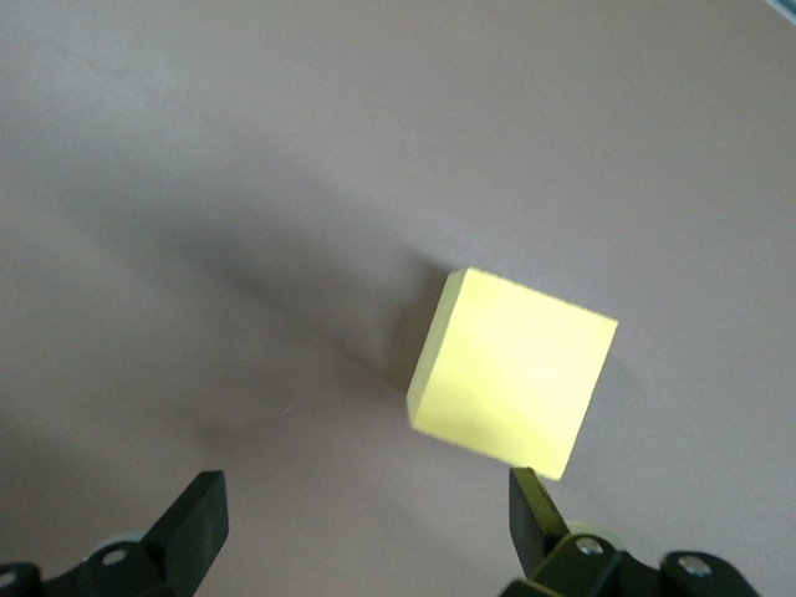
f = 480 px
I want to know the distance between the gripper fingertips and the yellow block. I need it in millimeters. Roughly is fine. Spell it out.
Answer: Sixty-six millimetres.
